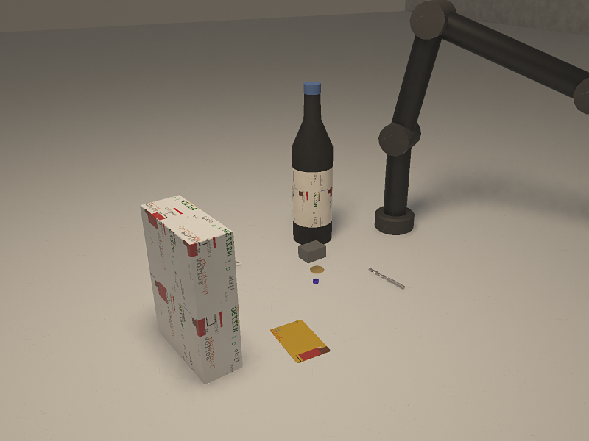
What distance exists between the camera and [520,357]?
0.752 m

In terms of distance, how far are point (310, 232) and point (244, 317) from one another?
25.6 cm

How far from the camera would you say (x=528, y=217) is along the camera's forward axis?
3.782 feet

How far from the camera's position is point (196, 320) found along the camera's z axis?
0.671 metres

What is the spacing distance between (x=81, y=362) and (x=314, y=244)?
17.46 inches

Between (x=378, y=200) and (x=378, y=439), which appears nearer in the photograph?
(x=378, y=439)

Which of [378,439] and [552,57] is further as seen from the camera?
[552,57]

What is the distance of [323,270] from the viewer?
3.167 ft

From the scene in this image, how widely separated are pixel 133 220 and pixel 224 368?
21.52 inches

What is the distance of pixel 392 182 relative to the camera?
3.474ft

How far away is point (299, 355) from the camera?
762 millimetres

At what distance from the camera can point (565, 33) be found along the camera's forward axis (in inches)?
152.44

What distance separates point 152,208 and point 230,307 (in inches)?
6.54

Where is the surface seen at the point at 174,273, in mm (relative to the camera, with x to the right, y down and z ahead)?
(-150, 67, 690)

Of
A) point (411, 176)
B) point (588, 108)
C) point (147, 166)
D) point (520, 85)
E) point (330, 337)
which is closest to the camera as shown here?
point (330, 337)

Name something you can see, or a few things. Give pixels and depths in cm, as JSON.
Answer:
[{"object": "bottle", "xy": [312, 173], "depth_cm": 99.0}, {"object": "card", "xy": [300, 341], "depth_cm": 79.0}]

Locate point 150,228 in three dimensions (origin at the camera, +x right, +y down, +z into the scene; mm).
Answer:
(-188, 10, 719)

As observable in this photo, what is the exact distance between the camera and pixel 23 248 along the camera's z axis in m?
1.062
